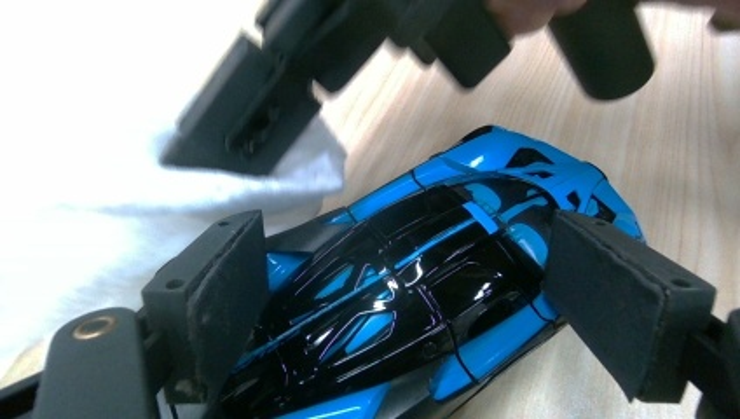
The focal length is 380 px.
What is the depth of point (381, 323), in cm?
9.0
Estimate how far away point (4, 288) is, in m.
0.13
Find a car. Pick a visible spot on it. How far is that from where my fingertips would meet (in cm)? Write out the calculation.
Where the fingertips would meet: pixel (402, 234), depth: about 11.4 cm
Car: pixel (409, 309), depth: about 9.1 cm
Forward = object depth - fingertip depth = 9.1 - 11.4 = -2.3 cm
Right of the fingertips: about 0.0 cm
Down from the fingertips: about 1.7 cm
Distance = sqrt(forward^2 + right^2 + down^2) = sqrt((-2.3)^2 + 0.0^2 + 1.7^2) = 2.9 cm
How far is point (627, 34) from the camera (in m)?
0.12
